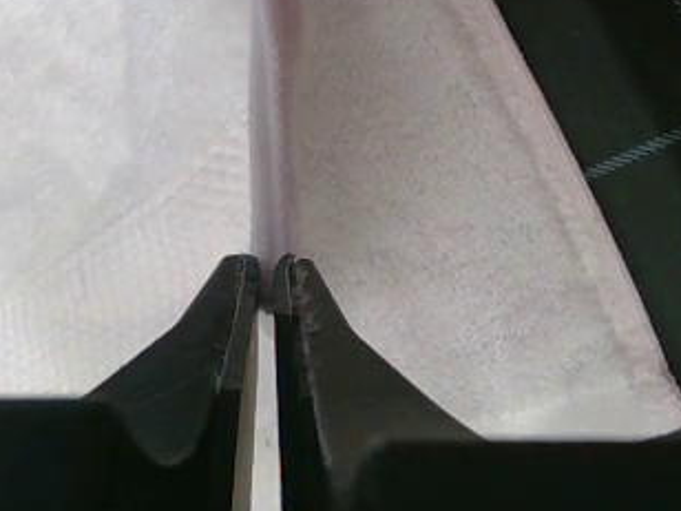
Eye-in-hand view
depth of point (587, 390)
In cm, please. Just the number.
22.8
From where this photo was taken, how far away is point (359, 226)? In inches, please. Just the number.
9.0
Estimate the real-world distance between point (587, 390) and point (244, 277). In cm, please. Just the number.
12.3
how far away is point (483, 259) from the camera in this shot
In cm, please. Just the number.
22.5
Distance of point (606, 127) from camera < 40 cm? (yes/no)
Yes.
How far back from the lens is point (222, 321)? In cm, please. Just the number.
11.3
